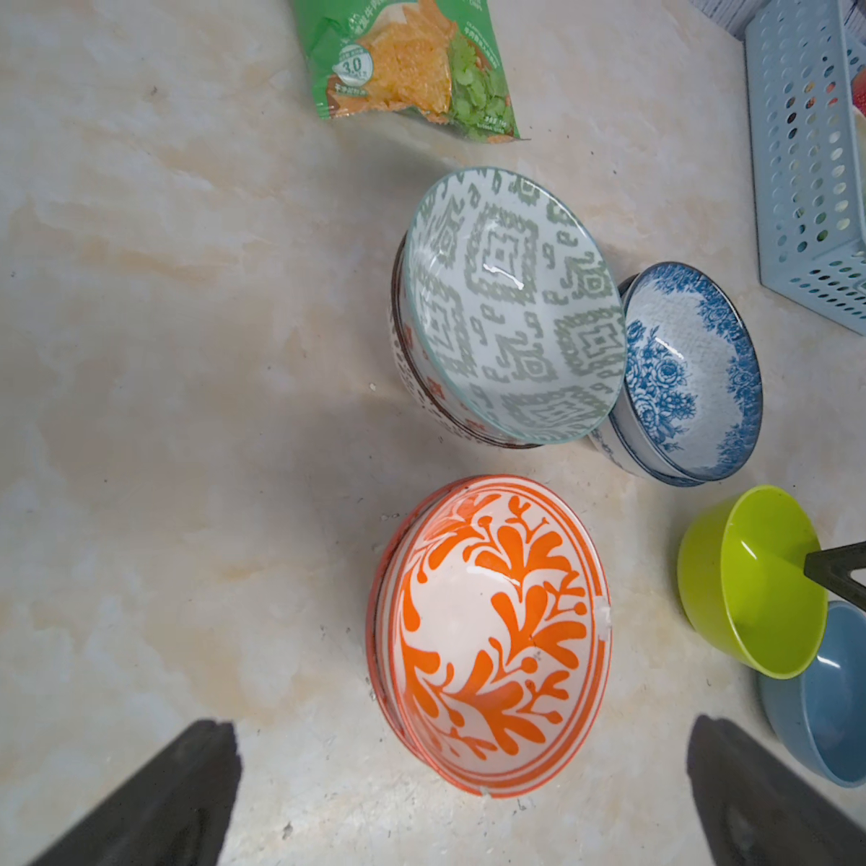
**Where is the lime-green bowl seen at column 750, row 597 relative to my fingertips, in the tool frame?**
21.6 cm right; 15.1 cm down; 19.7 cm forward.

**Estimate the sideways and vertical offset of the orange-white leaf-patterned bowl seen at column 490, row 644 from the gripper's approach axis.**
2.4 cm right; 9.8 cm down.

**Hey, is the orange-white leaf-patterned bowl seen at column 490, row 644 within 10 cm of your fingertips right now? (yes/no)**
No.

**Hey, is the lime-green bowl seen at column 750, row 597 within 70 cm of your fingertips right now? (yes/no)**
Yes.

